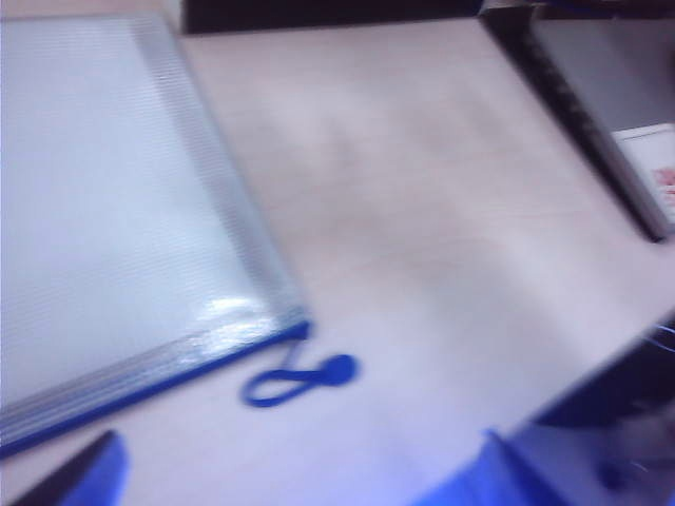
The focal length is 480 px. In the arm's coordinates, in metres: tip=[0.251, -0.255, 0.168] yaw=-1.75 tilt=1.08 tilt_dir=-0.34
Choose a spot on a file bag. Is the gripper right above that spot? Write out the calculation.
File bag: at (107, 210)
Spot straight below the gripper: (230, 500)
Offset right in the image: about -0.084 m
Offset up in the image: about 0.132 m
Image right, in the arm's axes = (cos(yaw), sin(yaw)) = (cos(-1.75), sin(-1.75)) = (-0.178, -0.984)
Image up, in the arm's axes = (-sin(yaw), cos(yaw)) = (0.984, -0.178)
Move = offset right * image right + offset up * image up = -0.084 * (-0.178, -0.984) + 0.132 * (0.984, -0.178) = (0.145, 0.059) m
Target = tip + move = (0.251, -0.255) + (0.145, 0.059) = (0.396, -0.196) m
Distance to move = sqrt(0.145^2 + 0.059^2) = 0.157 m
Lined up (within 0.02 m)? 0.157 >= 0.02, so no
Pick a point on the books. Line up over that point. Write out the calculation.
Books: at (622, 117)
Spot straight below the gripper: (230, 500)
Offset right in the image: about 0.297 m
Offset up in the image: about 0.314 m
Image right, in the arm's axes = (cos(yaw), sin(yaw)) = (cos(-1.75), sin(-1.75)) = (-0.178, -0.984)
Image up, in the arm's axes = (-sin(yaw), cos(yaw)) = (0.984, -0.178)
Move = offset right * image right + offset up * image up = 0.297 * (-0.178, -0.984) + 0.314 * (0.984, -0.178) = (0.256, -0.348) m
Target = tip + move = (0.251, -0.255) + (0.256, -0.348) = (0.507, -0.603) m
Distance to move = sqrt(0.256^2 + (-0.348)^2) = 0.432 m
Lined up to begin with (within 0.02 m)? 0.432 >= 0.02, so no
